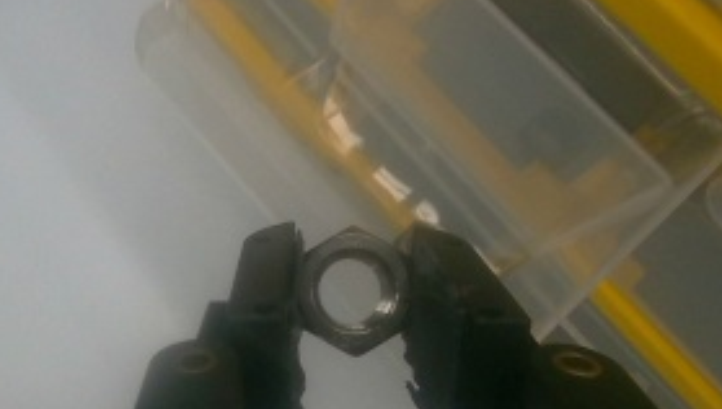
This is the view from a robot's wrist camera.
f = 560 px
1. Compute the depth of pixel [278, 379] in camera coordinates. Report lengths in inches. Answer in JSON.
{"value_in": 3.1}
2. Which is the far one, pixel [197, 257] or pixel [314, 37]? Answer in JSON.
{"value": "pixel [197, 257]"}
3. Can you tell how far pixel [6, 324] is from the camera? Report lengths in inches. Answer in JSON.
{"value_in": 11.1}
4. How far does pixel [40, 386] lie from the point of view of this shot? Report lengths in inches. Answer in JSON.
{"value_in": 10.9}
5. How far into the scene is pixel [500, 381], counting from the camera? Report lengths in inches. Answer in JSON.
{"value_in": 3.1}
6. How far is pixel [531, 226] from me, looking through this camera? Report lengths in inches. Answer in JSON.
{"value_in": 8.4}
